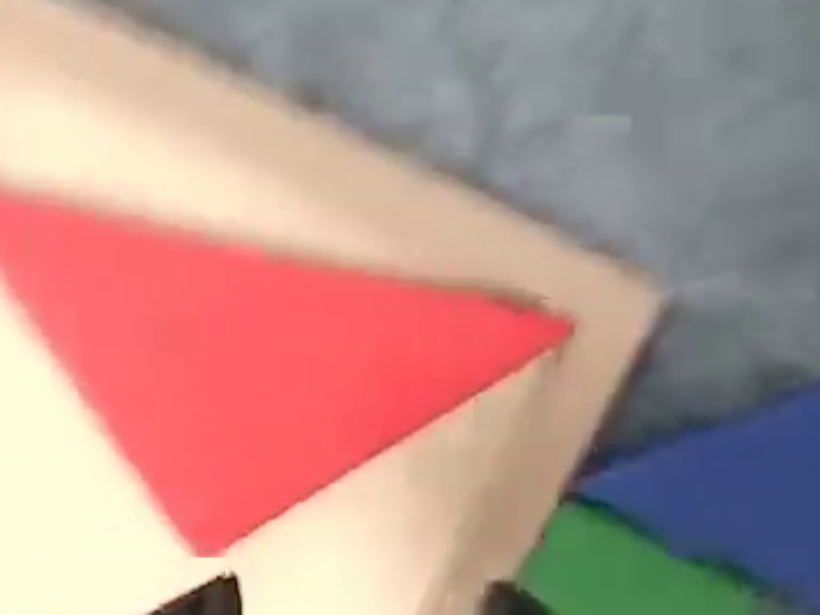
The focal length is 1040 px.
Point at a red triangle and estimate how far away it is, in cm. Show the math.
Location: (229, 369)
Endpoints: (193, 548), (260, 249)
Apparent span = sqrt((260 - 193)**2 + (548 - 249)**2) = 306 px
Real span ~ 4.7 cm
Depth = focal length * real span / apparent span = 1040 * 4.7 / 306 = 16.0 cm
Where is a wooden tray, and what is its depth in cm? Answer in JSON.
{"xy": [252, 130], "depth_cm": 15.2}
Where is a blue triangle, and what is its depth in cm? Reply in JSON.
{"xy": [763, 514], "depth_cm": 16.4}
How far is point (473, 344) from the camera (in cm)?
15.7
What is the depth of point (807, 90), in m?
0.16
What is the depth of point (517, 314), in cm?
15.7
